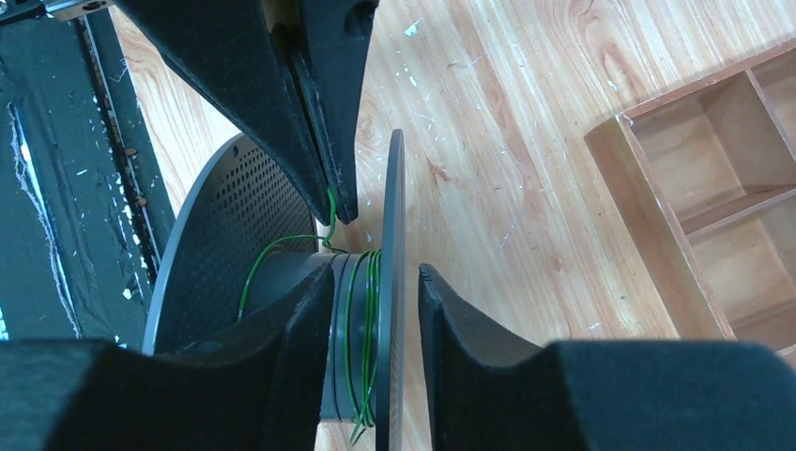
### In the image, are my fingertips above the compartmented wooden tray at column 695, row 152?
no

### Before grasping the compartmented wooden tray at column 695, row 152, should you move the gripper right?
yes

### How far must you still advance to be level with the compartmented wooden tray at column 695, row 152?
~15 centimetres

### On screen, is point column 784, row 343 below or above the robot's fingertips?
below

